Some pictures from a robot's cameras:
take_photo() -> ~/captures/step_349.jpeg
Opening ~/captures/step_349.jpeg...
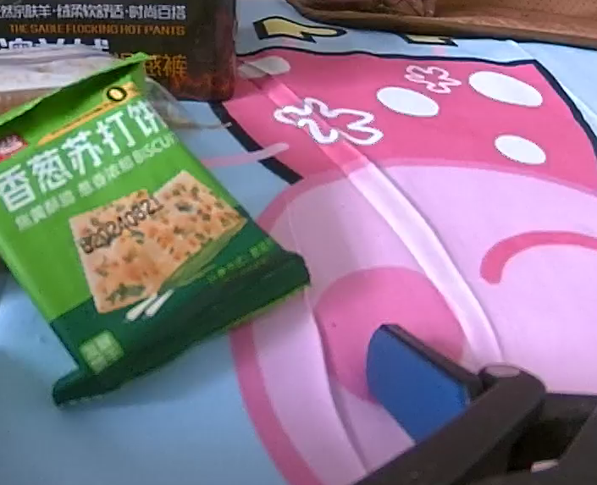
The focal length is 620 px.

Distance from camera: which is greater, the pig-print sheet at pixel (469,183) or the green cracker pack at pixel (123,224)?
the pig-print sheet
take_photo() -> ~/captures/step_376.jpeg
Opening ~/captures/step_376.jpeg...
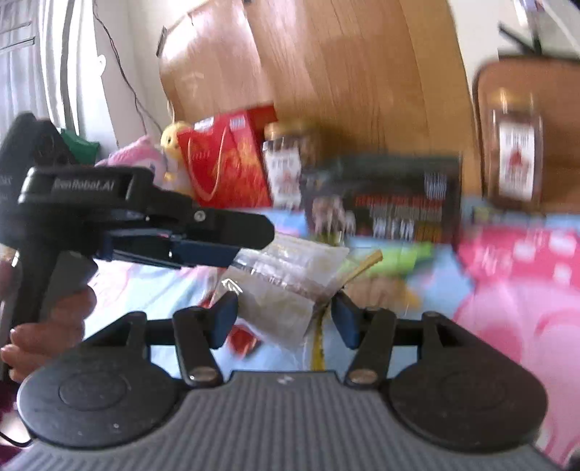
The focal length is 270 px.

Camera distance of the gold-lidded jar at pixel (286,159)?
roughly 428 mm
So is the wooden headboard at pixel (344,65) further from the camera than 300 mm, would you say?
yes
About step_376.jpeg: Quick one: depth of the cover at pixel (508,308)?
roughly 147 mm
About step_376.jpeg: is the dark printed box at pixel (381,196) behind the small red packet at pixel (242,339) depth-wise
yes
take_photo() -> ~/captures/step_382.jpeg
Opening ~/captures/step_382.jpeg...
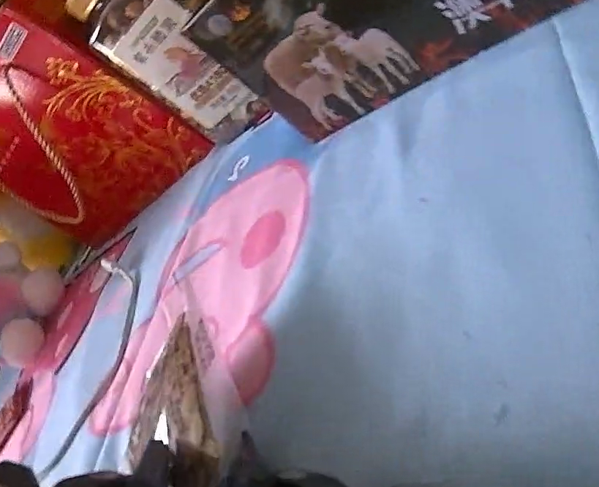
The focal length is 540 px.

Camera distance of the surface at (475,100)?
roughly 179 mm
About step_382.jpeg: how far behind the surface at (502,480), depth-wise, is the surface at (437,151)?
roughly 82 mm
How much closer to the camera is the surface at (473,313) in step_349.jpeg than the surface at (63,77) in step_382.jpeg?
187 mm
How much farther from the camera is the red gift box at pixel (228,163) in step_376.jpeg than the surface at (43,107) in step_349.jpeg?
348 mm
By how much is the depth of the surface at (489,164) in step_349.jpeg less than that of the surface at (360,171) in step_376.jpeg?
42 mm
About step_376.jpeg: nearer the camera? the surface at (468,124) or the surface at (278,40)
the surface at (468,124)
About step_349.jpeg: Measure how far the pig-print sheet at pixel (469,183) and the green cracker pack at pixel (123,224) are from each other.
roughly 135 mm
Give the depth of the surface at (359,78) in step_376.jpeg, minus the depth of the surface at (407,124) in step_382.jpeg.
221 mm
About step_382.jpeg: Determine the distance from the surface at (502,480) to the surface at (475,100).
roughly 127 mm
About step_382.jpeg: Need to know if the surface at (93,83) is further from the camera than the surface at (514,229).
yes
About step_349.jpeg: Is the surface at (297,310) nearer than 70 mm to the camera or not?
no
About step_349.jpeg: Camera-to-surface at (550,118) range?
roughly 282 mm
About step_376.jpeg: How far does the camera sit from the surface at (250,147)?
roughly 460 mm
